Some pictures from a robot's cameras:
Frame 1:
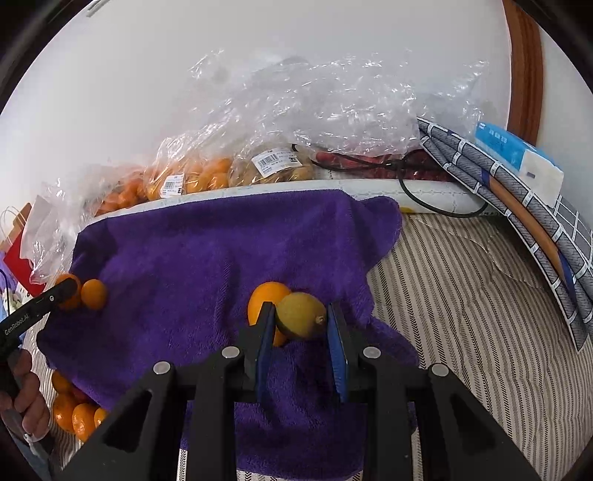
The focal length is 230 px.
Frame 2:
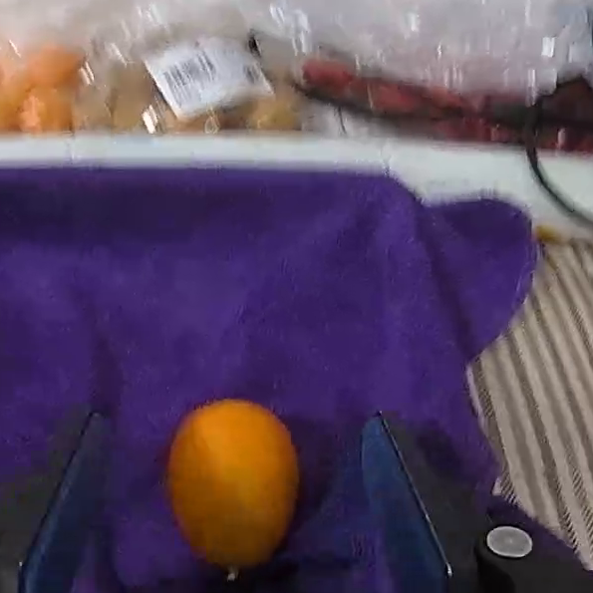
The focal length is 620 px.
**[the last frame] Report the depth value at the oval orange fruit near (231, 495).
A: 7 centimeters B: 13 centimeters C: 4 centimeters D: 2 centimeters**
B

